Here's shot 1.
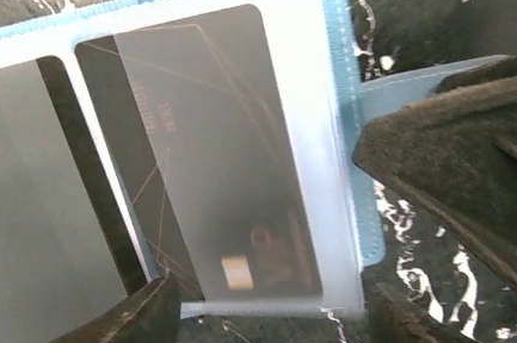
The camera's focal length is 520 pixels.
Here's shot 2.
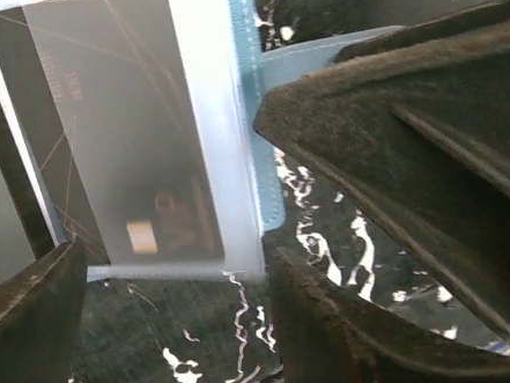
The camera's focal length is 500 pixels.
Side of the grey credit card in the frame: left.
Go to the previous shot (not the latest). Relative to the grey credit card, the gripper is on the right.
